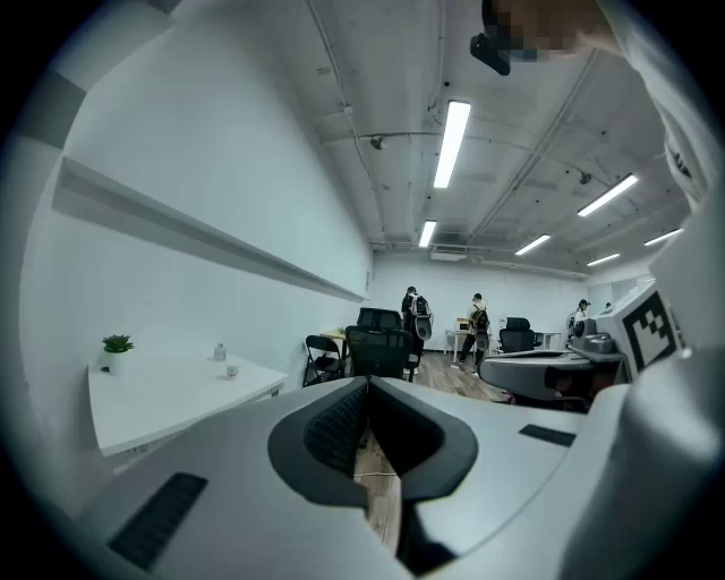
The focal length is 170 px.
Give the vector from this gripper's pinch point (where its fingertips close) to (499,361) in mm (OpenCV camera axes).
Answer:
(105, 5, 6)

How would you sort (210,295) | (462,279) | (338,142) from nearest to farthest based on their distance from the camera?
(210,295) < (338,142) < (462,279)

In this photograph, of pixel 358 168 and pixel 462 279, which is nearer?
pixel 358 168

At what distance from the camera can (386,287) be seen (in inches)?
211.08

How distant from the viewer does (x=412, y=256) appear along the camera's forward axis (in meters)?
5.41

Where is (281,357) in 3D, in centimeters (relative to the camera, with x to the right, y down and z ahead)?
(-88.3, 69.9, 165.8)

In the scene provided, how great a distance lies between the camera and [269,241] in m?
1.20

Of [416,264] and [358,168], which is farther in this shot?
[416,264]

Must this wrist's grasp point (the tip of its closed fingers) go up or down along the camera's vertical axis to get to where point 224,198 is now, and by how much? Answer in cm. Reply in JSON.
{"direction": "up", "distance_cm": 60.3}

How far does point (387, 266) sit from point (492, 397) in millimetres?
4397

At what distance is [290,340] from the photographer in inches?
71.74

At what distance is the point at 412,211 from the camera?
3569 mm

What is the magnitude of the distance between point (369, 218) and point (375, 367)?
3.40 metres

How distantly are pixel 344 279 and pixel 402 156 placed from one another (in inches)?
87.00

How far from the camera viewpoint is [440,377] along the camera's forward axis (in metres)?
2.95

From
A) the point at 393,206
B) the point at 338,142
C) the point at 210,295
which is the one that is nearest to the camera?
the point at 210,295

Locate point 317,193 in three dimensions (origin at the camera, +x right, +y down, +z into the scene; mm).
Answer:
(-556, -1184, 1841)

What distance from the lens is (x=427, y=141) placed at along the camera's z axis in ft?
5.82

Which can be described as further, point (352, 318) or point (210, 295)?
point (352, 318)

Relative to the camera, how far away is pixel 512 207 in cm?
279.1

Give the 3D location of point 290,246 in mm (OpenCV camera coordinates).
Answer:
(-679, -421, 1476)

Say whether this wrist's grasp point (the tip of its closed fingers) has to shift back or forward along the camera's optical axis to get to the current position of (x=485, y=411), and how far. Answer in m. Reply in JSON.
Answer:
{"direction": "back", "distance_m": 0.052}

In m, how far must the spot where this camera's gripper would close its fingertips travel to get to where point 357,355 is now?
1.35

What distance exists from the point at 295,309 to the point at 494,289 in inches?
229.16

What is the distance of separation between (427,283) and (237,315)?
198.18 inches

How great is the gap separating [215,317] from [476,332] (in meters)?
4.39

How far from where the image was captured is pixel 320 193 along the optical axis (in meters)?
1.89
